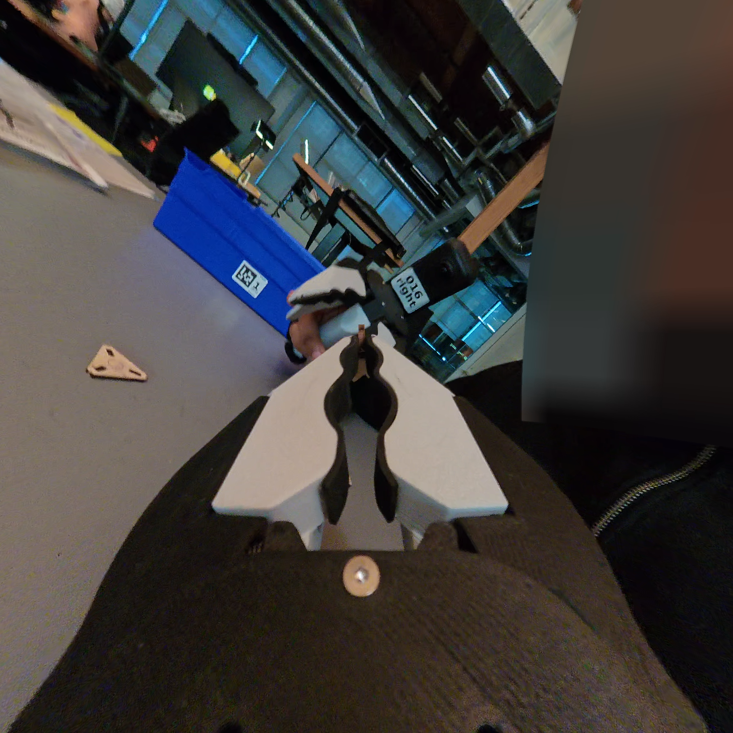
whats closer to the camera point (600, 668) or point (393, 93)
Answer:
Point (600, 668).
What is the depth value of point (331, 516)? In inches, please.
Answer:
3.1 inches.
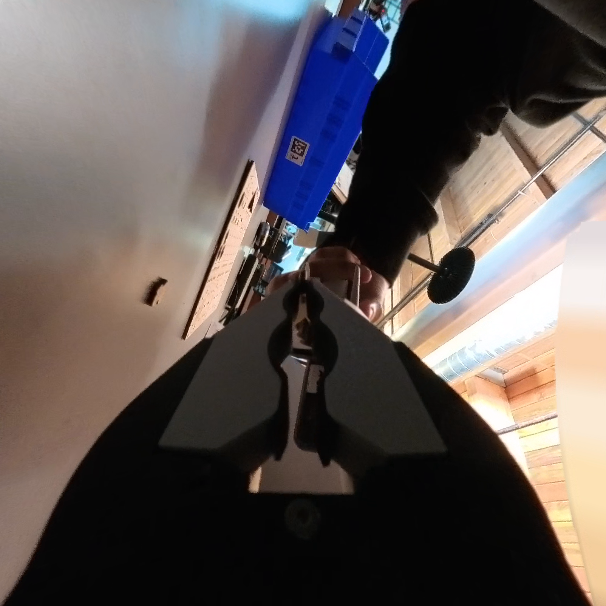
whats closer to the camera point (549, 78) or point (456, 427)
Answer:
Point (456, 427).
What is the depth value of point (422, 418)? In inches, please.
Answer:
2.8 inches.
